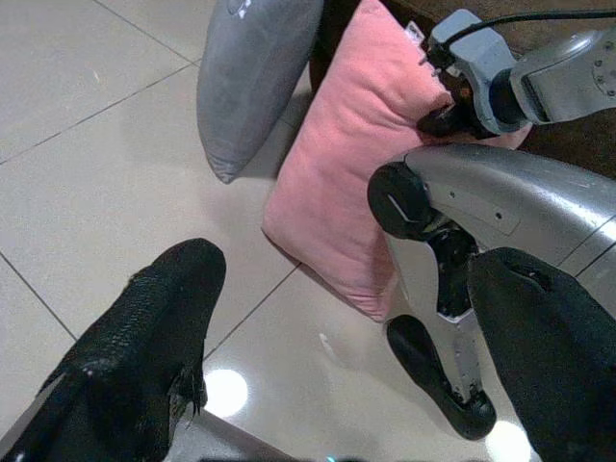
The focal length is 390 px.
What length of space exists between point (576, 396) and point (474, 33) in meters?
0.366

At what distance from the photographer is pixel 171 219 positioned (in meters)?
0.724

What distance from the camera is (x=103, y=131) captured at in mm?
825

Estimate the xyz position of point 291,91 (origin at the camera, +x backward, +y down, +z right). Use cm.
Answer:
(-69.0, -24.2, -3.6)

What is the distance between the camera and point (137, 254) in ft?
2.235

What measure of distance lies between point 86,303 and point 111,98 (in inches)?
19.25

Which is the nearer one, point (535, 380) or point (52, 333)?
point (535, 380)

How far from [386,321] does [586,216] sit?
438mm

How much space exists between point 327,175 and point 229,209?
0.875 ft

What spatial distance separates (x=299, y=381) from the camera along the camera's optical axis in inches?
24.09

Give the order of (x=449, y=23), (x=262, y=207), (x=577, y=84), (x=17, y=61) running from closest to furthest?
(x=577, y=84), (x=449, y=23), (x=262, y=207), (x=17, y=61)

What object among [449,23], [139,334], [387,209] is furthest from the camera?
[387,209]

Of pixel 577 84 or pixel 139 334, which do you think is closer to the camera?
pixel 139 334

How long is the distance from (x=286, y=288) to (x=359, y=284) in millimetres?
129

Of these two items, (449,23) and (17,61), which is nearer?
(449,23)

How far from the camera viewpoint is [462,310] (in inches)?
18.83

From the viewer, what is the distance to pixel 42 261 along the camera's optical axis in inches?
25.89

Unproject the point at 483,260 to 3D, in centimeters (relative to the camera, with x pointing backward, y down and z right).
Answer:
(-9.9, 0.8, 4.3)

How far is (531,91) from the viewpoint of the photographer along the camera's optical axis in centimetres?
32.0

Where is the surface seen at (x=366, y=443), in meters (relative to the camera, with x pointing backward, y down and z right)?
(-0.577, 0.314, 0.080)

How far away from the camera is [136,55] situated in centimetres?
96.0

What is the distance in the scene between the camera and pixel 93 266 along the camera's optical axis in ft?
2.171

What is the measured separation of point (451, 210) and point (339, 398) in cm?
36.9
